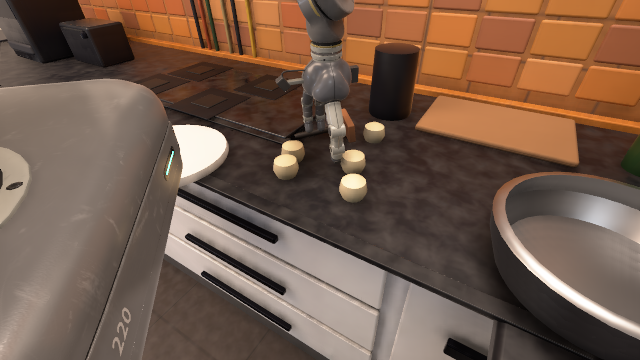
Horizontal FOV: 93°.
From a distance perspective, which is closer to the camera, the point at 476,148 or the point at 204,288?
the point at 476,148

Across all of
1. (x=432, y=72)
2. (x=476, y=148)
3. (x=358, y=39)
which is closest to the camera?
(x=476, y=148)

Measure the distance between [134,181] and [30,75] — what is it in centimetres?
160.4

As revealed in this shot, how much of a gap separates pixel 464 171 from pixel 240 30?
1107mm

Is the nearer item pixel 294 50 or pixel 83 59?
pixel 294 50

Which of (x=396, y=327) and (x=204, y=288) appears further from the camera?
(x=204, y=288)

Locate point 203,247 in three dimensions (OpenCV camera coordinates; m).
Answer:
(-0.399, 0.231, 1.040)

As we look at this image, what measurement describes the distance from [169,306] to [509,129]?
1.505 m

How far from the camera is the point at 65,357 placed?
0.306 feet

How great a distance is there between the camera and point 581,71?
790 millimetres

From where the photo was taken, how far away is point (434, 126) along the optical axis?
2.597 ft

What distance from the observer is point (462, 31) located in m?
0.877

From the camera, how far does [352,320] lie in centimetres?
81.9

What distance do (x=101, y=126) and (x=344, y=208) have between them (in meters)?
0.441

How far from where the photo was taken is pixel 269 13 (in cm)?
118.2

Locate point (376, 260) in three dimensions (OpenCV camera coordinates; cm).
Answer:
(8.8, 12.5, 47.3)

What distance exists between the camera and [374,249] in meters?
0.490

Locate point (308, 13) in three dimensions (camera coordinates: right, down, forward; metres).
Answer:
(-0.019, -0.277, 0.506)

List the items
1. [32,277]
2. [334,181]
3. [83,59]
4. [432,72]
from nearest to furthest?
[32,277] → [334,181] → [432,72] → [83,59]

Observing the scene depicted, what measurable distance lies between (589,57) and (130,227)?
1046 millimetres

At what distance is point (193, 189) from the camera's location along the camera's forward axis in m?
0.910

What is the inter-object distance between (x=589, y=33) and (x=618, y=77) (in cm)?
13.4

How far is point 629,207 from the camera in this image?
49.2 centimetres
